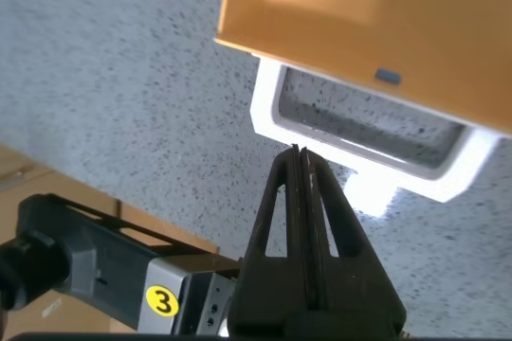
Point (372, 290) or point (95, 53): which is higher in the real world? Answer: point (372, 290)
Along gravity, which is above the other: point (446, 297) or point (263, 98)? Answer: point (263, 98)
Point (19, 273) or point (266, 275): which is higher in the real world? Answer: point (266, 275)
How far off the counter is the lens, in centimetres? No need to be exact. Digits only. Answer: 23
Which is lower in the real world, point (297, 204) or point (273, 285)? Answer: point (297, 204)
